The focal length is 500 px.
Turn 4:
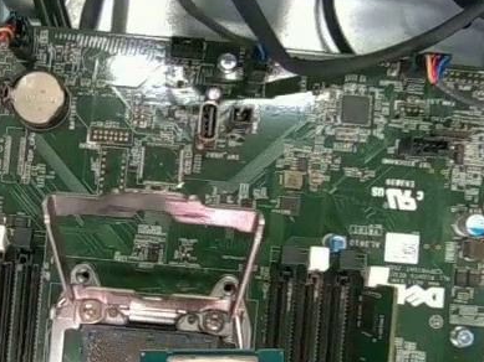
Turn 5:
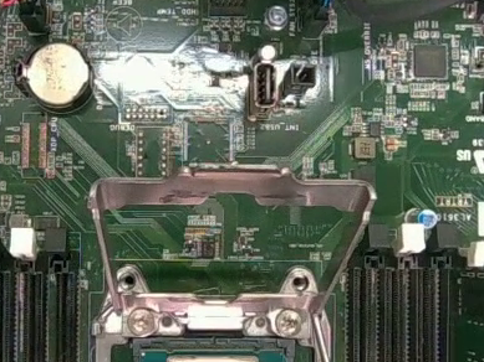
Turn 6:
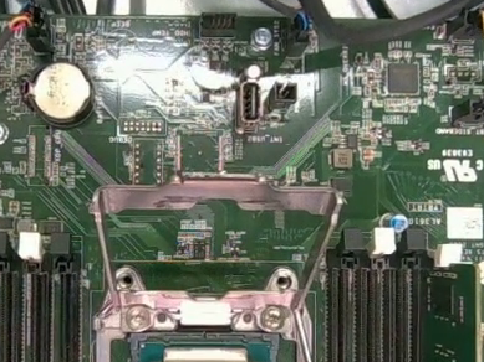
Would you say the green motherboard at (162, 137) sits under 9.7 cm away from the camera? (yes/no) no
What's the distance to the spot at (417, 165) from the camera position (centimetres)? 18.9 cm
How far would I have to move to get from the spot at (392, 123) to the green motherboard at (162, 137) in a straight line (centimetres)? 8.4 cm
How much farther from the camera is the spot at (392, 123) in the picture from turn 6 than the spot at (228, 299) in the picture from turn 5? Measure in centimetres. 3.6 cm
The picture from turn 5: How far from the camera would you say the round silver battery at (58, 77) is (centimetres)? 15.5 cm
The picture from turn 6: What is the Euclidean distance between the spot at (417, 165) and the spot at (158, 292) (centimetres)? 10.4 cm
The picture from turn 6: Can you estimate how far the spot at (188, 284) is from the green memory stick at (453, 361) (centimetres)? 8.9 cm
